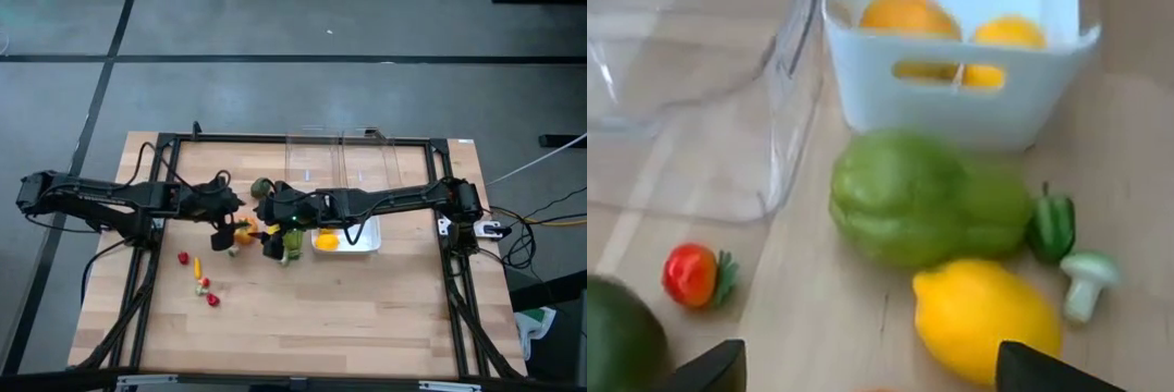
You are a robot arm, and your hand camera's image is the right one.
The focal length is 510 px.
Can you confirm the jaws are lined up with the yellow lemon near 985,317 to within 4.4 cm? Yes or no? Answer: no
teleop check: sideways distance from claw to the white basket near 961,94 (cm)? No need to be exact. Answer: right by 6 cm
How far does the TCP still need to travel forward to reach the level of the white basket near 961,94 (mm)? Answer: ~190 mm
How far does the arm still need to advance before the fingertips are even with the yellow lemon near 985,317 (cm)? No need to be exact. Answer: ~10 cm
